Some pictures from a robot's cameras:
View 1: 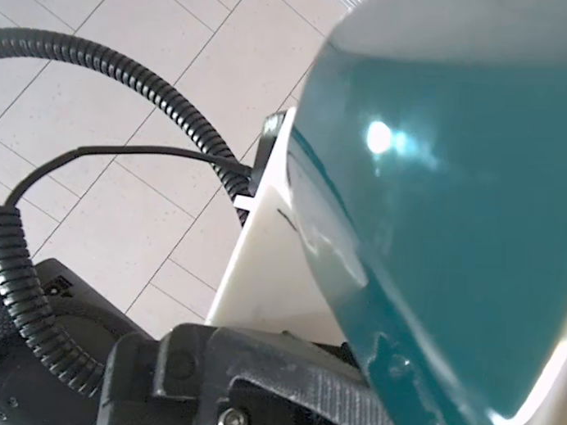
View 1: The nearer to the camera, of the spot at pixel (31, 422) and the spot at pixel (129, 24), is the spot at pixel (31, 422).
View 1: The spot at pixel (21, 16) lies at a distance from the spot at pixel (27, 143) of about 15 centimetres.
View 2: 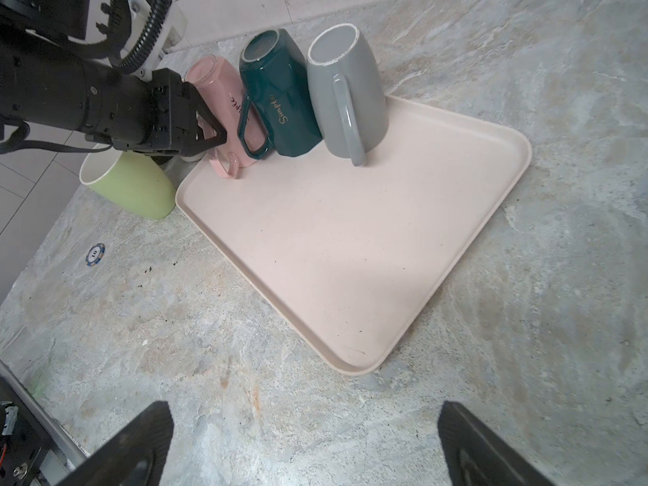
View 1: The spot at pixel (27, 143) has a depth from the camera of 81 centimetres.
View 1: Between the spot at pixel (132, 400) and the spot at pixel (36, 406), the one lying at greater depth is the spot at pixel (36, 406).
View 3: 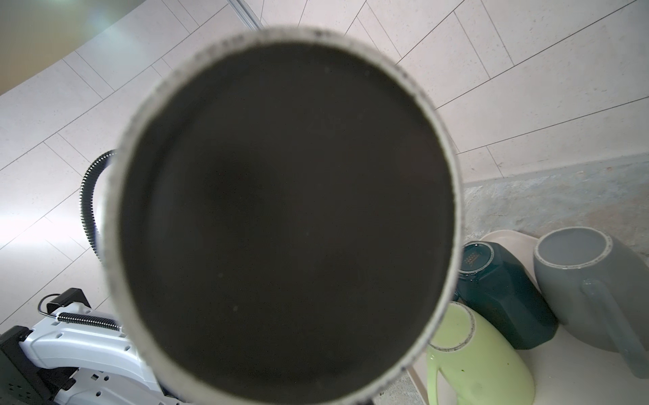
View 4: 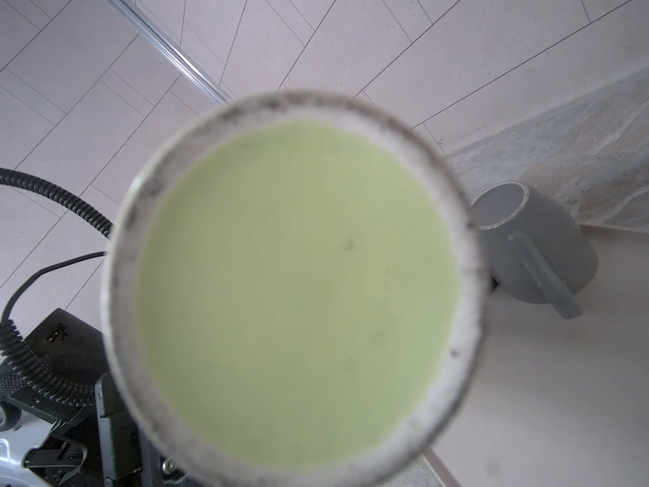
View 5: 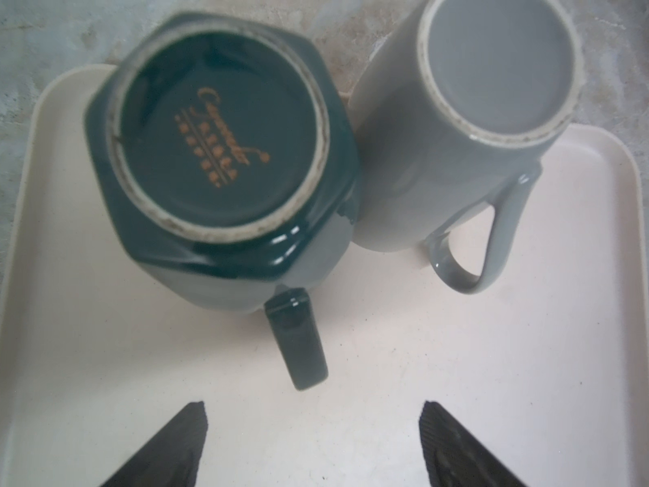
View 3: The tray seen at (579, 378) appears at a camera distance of 23 centimetres.
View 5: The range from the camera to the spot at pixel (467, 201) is 10 centimetres.
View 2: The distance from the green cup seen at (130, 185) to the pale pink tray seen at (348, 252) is 31 centimetres.
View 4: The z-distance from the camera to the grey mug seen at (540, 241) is 25 centimetres.
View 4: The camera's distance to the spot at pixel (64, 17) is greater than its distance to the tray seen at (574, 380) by 37 centimetres.
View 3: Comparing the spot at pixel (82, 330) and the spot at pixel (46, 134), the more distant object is the spot at pixel (46, 134).
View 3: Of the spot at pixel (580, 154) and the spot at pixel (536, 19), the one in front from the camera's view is the spot at pixel (536, 19).
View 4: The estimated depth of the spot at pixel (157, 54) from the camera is 72 centimetres.
